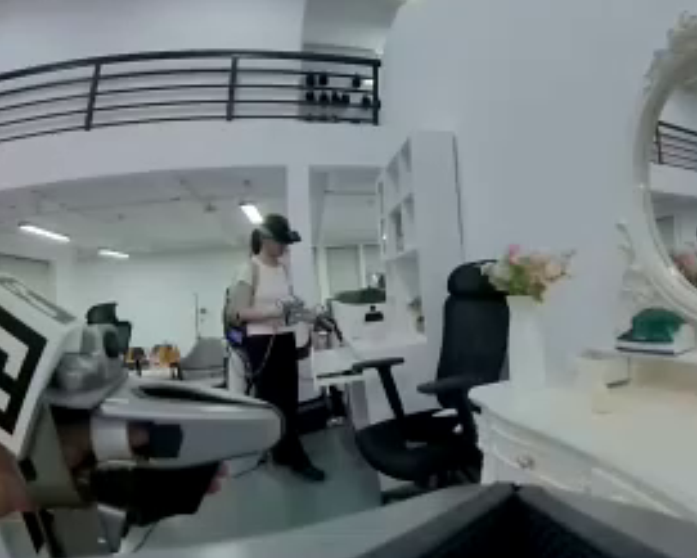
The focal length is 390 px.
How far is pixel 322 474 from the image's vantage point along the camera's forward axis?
93.33 inches

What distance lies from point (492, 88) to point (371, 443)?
163.1cm

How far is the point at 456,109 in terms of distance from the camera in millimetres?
2028

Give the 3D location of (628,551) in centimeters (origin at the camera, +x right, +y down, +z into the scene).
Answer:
(4.9, 5.4, 5.1)

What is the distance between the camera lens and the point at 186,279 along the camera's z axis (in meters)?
5.411

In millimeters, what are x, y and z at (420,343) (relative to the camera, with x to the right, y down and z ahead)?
(362, 337, 2015)

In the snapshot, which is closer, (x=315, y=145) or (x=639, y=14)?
(x=639, y=14)

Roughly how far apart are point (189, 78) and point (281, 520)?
14.365ft

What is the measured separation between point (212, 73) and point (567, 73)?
4.216 m

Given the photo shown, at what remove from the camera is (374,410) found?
2.147 meters

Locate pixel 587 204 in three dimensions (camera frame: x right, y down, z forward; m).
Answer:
(0.685, -0.237, 0.985)

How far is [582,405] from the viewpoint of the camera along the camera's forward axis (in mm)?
664

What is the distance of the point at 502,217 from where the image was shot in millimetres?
1559

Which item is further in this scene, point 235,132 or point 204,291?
point 204,291

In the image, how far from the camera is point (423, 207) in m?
2.078

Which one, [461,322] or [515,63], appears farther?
[461,322]

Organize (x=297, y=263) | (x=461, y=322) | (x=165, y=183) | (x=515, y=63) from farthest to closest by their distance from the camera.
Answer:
(x=165, y=183), (x=297, y=263), (x=461, y=322), (x=515, y=63)

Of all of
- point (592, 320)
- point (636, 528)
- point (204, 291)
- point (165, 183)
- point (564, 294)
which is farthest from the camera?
point (204, 291)

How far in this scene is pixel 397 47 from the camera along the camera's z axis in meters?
3.444

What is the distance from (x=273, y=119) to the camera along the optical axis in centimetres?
417.3

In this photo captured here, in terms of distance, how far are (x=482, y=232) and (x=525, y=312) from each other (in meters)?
0.987

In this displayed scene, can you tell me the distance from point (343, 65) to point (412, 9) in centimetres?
153.7

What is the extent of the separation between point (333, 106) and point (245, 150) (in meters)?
1.022
